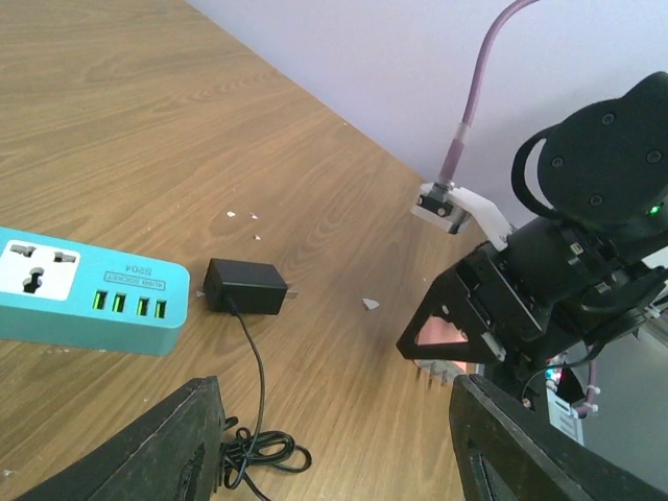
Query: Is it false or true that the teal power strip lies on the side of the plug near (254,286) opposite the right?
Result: true
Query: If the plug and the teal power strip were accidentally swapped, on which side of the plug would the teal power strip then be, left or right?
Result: right
